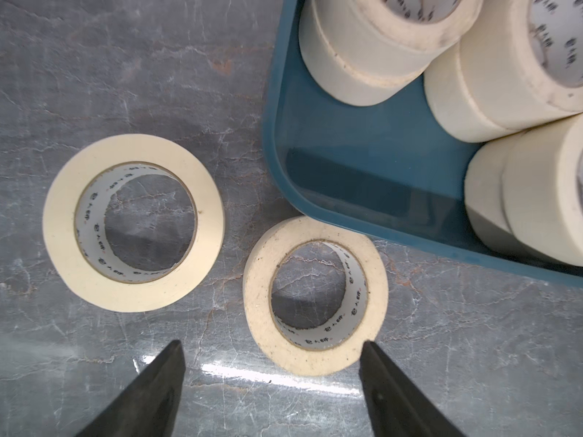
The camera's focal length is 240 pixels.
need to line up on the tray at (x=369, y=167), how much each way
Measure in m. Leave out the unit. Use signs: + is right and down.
(0.095, -0.021)
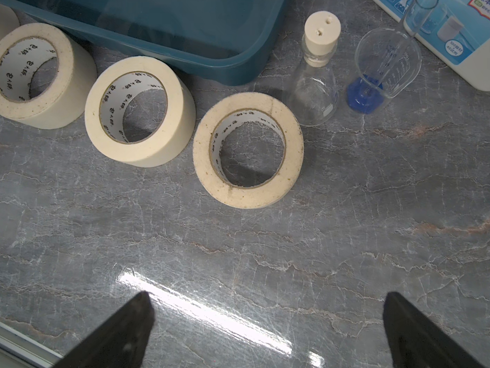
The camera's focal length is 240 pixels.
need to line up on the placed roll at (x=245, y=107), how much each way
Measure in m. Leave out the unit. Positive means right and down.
(-0.024, -0.033)
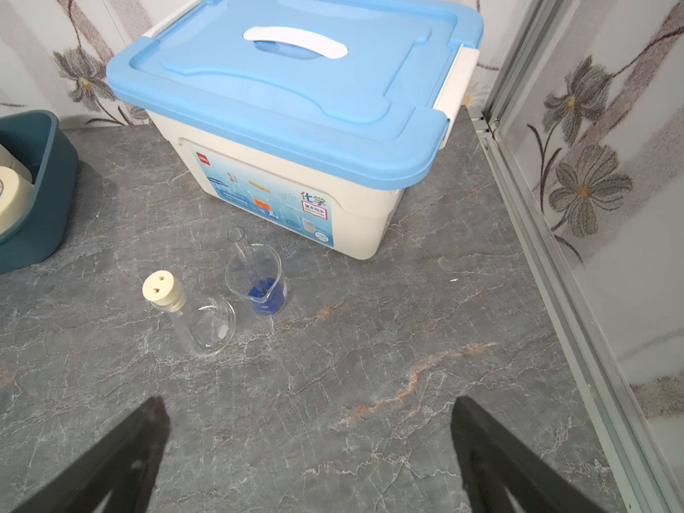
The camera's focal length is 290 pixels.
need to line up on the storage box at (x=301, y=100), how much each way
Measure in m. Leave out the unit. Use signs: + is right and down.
(-0.007, -0.084)
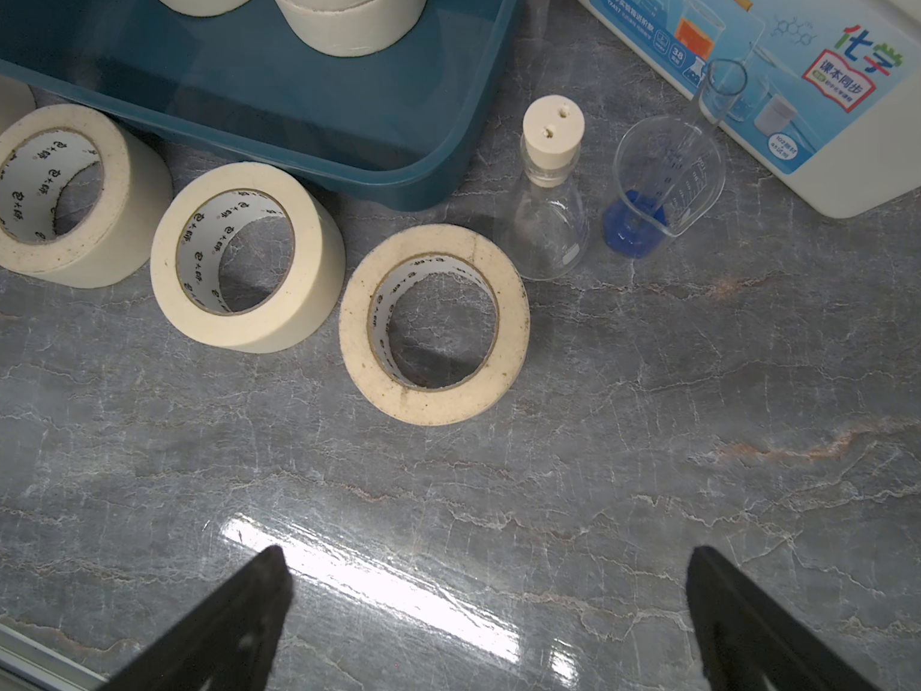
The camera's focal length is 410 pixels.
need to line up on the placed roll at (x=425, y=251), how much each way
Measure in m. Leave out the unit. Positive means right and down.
(-0.040, -0.021)
